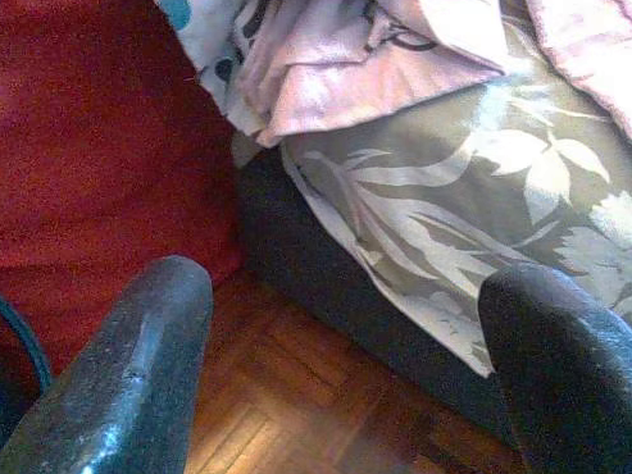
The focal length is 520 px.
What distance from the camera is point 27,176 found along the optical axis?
1.468 feet

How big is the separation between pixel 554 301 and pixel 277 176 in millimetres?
471

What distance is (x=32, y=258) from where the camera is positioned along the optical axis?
1.609 feet

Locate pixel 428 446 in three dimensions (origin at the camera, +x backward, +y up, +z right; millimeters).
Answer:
(-629, -258, 138)

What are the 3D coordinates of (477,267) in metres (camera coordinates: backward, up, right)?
(-0.423, -0.025, 0.131)

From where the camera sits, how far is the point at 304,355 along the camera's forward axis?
68.7 centimetres

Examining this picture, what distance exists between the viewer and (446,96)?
0.37m

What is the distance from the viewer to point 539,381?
8.1cm

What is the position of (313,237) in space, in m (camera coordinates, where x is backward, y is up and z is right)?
(-0.543, -0.001, -0.003)

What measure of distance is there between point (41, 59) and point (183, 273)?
38.6 cm

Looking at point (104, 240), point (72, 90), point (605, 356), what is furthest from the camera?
point (104, 240)

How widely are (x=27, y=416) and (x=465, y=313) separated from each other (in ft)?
1.44

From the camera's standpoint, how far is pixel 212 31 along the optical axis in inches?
15.35

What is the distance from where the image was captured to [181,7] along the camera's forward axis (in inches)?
14.55

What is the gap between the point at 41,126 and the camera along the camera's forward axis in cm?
43.4

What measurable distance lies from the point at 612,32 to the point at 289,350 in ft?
1.65

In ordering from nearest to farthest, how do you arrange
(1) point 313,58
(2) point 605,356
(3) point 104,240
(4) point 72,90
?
(2) point 605,356 < (1) point 313,58 < (4) point 72,90 < (3) point 104,240

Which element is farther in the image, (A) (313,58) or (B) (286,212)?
(B) (286,212)

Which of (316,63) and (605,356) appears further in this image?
(316,63)

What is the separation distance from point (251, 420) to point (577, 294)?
0.61m

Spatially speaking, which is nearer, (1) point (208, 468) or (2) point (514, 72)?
(2) point (514, 72)

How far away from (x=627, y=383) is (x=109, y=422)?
0.06 meters

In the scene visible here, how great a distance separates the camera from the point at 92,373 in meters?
0.06
